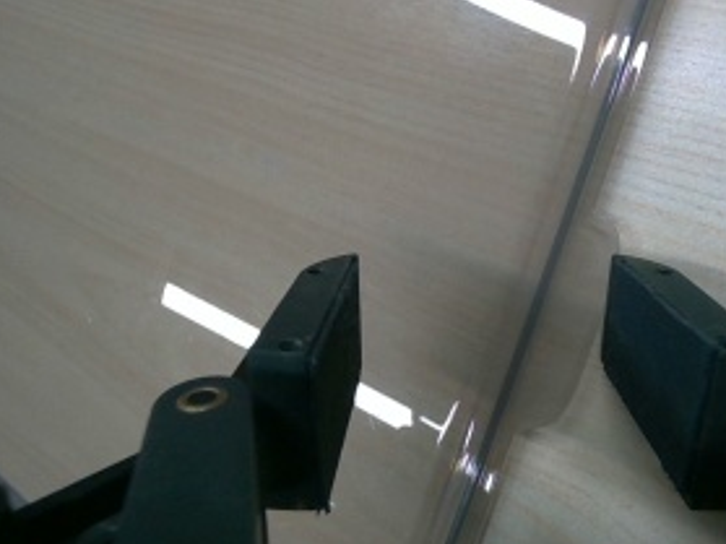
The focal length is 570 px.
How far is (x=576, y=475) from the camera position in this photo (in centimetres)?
10.5

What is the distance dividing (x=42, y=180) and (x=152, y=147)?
0.159 ft

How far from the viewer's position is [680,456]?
0.072 m

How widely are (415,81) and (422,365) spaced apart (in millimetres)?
67

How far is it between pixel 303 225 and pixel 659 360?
0.304 ft

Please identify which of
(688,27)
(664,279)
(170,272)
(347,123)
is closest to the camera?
(664,279)

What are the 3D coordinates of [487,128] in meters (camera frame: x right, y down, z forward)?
(0.028, -0.032, 0.124)

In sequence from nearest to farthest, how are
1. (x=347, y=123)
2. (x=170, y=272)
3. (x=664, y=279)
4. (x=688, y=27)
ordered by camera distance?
(x=664, y=279) → (x=688, y=27) → (x=347, y=123) → (x=170, y=272)

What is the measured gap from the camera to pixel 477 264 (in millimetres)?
121

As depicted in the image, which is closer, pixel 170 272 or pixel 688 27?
pixel 688 27

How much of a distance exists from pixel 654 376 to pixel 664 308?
0.010m

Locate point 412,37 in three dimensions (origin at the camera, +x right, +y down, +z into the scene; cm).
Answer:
(1.2, -5.7, 13.7)

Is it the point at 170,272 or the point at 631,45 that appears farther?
the point at 170,272

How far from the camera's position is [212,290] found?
0.513 ft

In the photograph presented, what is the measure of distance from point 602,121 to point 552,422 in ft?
0.205

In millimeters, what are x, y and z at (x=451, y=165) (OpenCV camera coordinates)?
(20, -24, 127)

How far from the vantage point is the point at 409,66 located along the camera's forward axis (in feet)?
0.446

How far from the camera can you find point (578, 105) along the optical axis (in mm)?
114

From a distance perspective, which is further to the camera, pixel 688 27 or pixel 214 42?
pixel 214 42

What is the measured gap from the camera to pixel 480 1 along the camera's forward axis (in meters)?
0.129

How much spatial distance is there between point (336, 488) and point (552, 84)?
3.99 inches

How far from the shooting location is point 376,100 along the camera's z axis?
0.139 m

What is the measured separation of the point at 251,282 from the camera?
0.150 m
